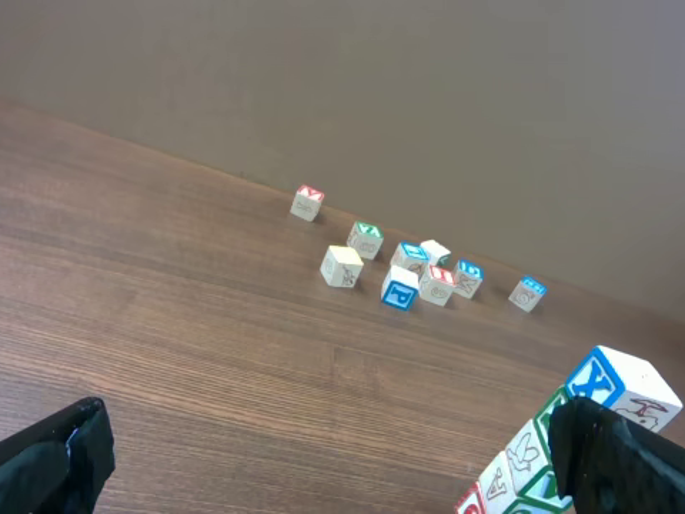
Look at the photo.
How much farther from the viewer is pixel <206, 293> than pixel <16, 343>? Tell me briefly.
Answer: About 4.2 inches.
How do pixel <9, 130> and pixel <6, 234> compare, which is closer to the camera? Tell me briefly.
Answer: Pixel <6, 234>, it seems.
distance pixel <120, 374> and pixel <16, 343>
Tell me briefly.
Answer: It's about 2.5 inches.
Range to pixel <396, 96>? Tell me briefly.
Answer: About 22.4 inches from the camera.
